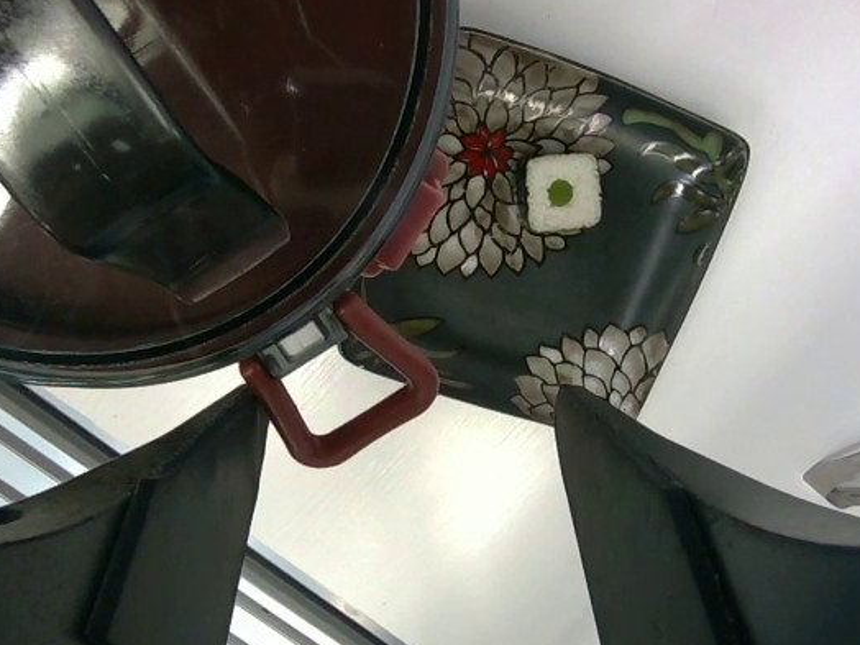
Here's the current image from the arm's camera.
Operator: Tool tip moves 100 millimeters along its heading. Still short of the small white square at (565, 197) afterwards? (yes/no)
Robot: yes
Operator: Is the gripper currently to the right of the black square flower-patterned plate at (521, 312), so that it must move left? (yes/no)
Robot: no
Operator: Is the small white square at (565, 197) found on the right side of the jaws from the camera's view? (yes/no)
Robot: yes
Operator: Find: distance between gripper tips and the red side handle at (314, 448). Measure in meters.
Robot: The straight-line distance between the gripper tips and the red side handle at (314, 448) is 0.024 meters.
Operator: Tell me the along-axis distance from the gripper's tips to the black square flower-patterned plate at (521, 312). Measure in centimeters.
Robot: In the gripper's forward direction, the gap from the tips to the black square flower-patterned plate at (521, 312) measures 16.7 centimeters.
